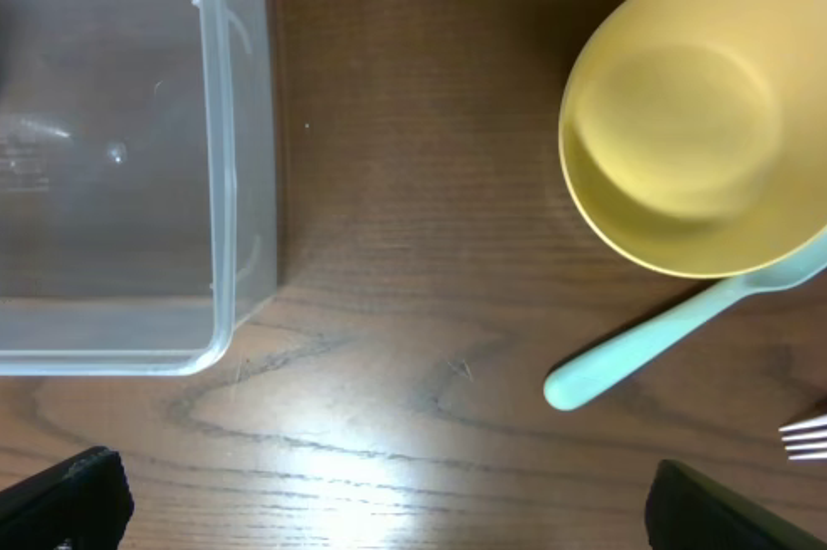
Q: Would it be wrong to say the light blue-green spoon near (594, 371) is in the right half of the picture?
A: no
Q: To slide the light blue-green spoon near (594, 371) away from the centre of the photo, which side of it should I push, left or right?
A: left
